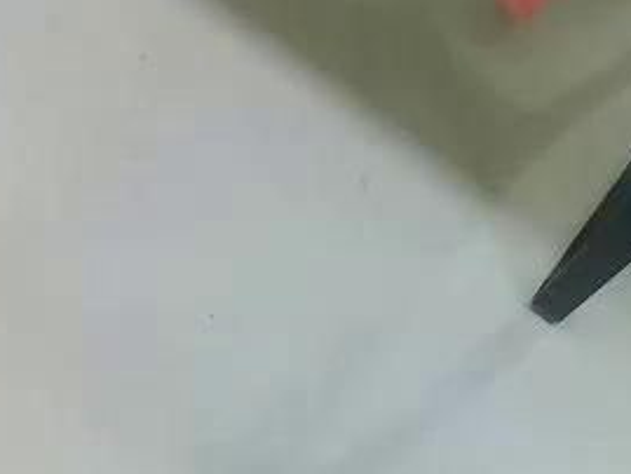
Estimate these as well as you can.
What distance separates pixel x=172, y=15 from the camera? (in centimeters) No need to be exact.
Roughly 29cm.

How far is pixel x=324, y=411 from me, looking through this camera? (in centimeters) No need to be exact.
I'd estimate 25cm.

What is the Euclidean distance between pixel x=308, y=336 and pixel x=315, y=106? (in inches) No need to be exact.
roughly 3in

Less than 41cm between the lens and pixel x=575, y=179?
Yes

